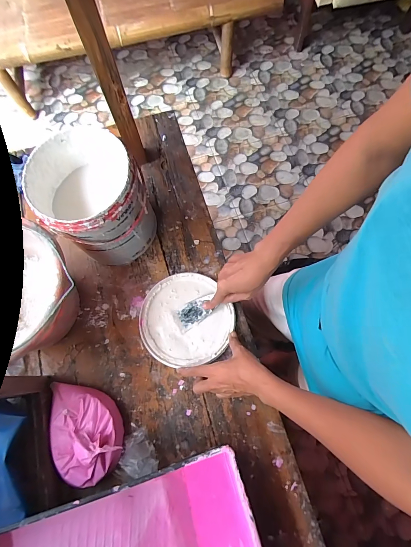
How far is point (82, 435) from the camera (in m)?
0.456
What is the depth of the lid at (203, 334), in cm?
56.0
